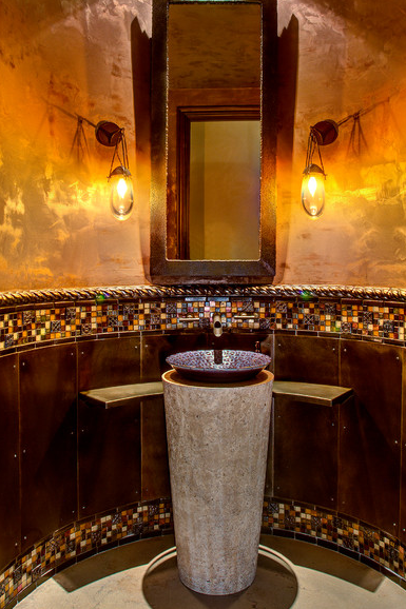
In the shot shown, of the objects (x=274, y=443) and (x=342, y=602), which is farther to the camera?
(x=274, y=443)

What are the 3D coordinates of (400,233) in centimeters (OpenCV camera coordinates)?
(99, -37, 244)

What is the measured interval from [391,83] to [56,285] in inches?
79.3

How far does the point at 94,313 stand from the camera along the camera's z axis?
2.61 metres

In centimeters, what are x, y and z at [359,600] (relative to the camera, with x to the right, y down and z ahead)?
(69, 128, 242)

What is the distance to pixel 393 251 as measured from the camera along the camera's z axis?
2.48 m

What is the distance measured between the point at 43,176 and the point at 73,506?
1.66m

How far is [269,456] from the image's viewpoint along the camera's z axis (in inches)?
113

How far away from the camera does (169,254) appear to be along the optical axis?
9.03ft

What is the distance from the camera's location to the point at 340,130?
262 cm

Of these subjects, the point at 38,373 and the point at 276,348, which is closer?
the point at 38,373

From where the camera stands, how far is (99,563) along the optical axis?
107 inches

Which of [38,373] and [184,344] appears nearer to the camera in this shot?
[38,373]

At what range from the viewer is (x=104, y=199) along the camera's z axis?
2.70 metres

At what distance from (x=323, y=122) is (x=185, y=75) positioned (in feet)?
2.73

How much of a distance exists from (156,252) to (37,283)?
671mm

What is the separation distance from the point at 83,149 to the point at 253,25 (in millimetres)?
1201

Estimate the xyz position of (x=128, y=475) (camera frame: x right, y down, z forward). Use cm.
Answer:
(-40, 89, 282)

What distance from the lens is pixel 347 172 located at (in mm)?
2627

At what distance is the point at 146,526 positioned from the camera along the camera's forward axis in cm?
291

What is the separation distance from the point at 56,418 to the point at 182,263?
1.01 meters
